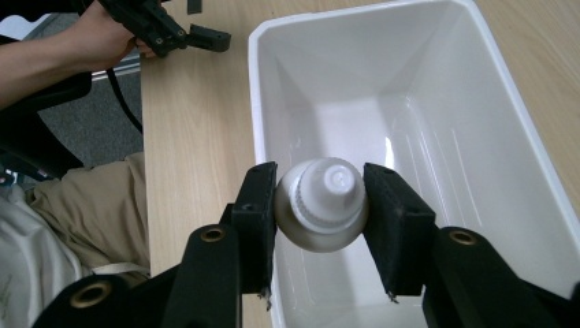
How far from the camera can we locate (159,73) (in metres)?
0.391

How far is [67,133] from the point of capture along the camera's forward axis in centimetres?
114.0

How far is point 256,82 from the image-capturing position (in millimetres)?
217

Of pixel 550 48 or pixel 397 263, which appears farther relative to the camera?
pixel 550 48

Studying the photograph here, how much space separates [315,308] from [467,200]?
0.574 feet

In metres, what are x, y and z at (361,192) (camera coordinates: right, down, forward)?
(0.021, 0.008, 0.089)

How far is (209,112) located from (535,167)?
0.316 meters

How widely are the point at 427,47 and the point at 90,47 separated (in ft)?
1.123

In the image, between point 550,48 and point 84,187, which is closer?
point 550,48

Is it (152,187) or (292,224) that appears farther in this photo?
(152,187)

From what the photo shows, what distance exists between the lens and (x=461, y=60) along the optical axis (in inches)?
9.52

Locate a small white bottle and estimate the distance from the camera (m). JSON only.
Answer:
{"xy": [322, 204], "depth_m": 0.083}

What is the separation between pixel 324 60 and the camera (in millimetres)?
276

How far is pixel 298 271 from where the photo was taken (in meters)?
0.292

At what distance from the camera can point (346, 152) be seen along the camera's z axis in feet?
1.077

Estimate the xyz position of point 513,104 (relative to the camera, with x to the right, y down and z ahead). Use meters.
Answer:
(0.148, -0.039, 0.195)

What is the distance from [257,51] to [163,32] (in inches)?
4.22

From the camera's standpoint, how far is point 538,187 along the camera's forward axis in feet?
0.610
